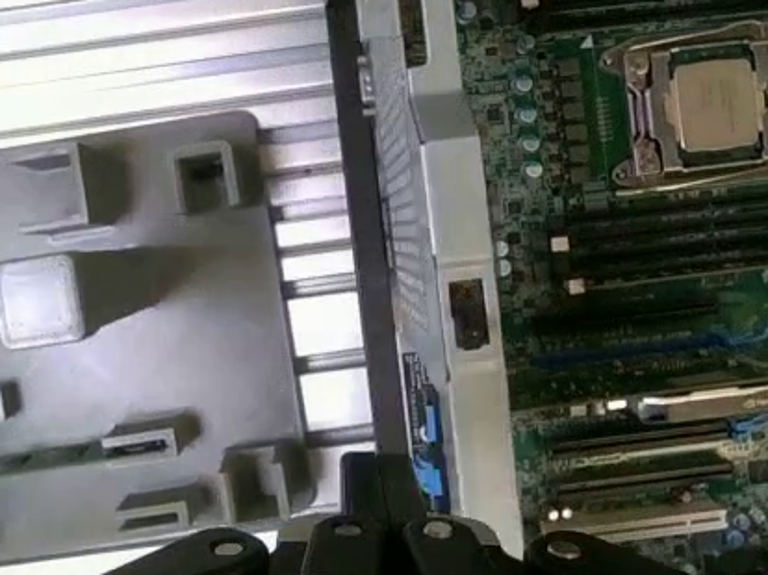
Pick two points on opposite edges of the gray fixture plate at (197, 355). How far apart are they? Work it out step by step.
True span ≈ 20.3 cm
Edge pixels: (31, 147), (96, 546)
Span in the image = √((96 - 31)² + (546 - 147)²) = 404 px
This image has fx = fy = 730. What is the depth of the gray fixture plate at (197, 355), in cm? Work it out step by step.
Depth = focal length × true span / span in the image = 730 × 20.3 / 404 = 36.7 cm
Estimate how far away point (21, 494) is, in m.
0.371
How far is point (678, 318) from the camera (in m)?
0.358
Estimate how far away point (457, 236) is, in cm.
20.6
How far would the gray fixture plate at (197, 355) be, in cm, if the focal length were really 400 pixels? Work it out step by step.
Depth = focal length × true span / span in the image = 400 × 20.3 / 404 = 20.1 cm
